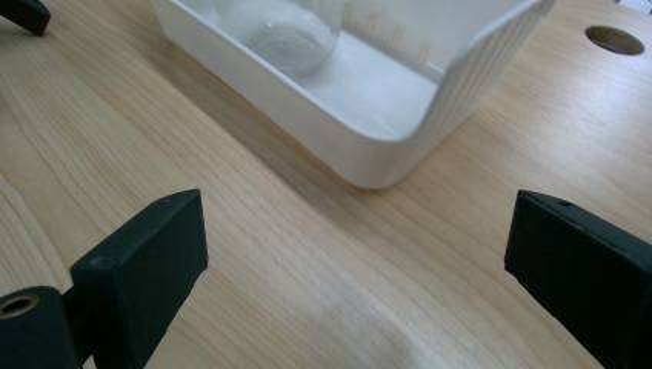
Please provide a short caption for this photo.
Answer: A white plastic basket holding a clear object rests on a light wooden table in front of a black gripper.
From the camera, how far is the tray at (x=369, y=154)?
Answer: 15.1 centimeters
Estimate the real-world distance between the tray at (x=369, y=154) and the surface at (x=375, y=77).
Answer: 11.2 centimeters
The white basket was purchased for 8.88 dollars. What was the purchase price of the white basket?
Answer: The white basket was purchased for 8.88 dollars.
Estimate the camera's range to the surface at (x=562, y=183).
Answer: 19.8 centimeters
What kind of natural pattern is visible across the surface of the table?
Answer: Woodgrain
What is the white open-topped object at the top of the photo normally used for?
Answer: Holding or organising small items
